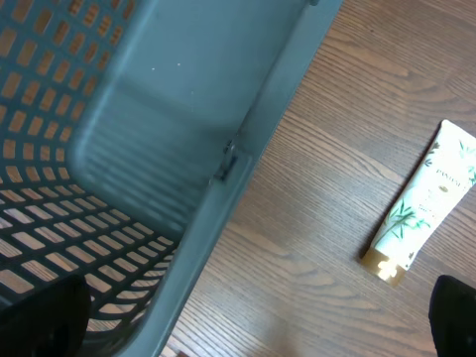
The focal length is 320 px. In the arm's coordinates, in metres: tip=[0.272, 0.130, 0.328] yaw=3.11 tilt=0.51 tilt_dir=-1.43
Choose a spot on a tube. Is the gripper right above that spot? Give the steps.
Tube: pixel (459, 158)
Where the gripper would land: (278, 217)
Gap right in the picture: about 0.222 m
Gap up in the picture: about 0.078 m
Picture right, in the arm's axes = (cos(yaw), sin(yaw)) = (cos(3.11), sin(3.11)) = (-1.000, 0.032)
Picture up, in the arm's axes = (-sin(yaw), cos(yaw)) = (-0.032, -1.000)
Move = gap right * picture right + gap up * picture up = 0.222 * (-1.000, 0.032) + 0.078 * (-0.032, -1.000) = (-0.224, -0.071) m
Target = tip + move = (0.272, 0.130) + (-0.224, -0.071) = (0.048, 0.059) m
Length of the move = sqrt((-0.224)^2 + (-0.071)^2) = 0.235 m
Lined up (within 0.02 m)? 0.235 >= 0.02, so no
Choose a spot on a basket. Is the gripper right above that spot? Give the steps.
Basket: pixel (113, 98)
Where the gripper would land: (278, 217)
Gap right in the picture: about -0.239 m
Gap up in the picture: about 0.166 m
Picture right, in the arm's axes = (cos(yaw), sin(yaw)) = (cos(3.11), sin(3.11)) = (-1.000, 0.032)
Picture up, in the arm's axes = (-sin(yaw), cos(yaw)) = (-0.032, -1.000)
Move = gap right * picture right + gap up * picture up = -0.239 * (-1.000, 0.032) + 0.166 * (-0.032, -1.000) = (0.234, -0.174) m
Target = tip + move = (0.272, 0.130) + (0.234, -0.174) = (0.506, -0.044) m
Length of the move = sqrt(0.234^2 + (-0.174)^2) = 0.292 m
Lined up (within 0.02 m)? 0.292 >= 0.02, so no
